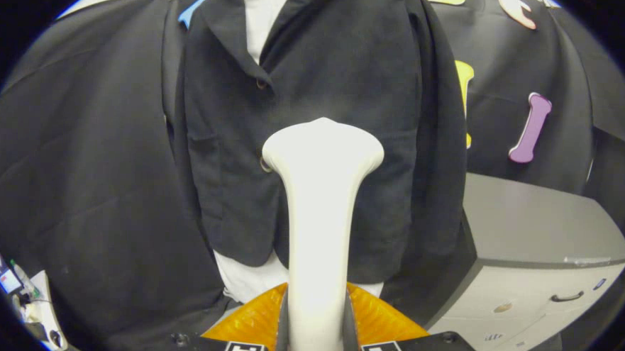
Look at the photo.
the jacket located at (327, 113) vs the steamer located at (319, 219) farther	the jacket
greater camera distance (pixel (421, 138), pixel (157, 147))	pixel (157, 147)
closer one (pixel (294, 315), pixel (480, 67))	pixel (294, 315)
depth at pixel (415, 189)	314 mm
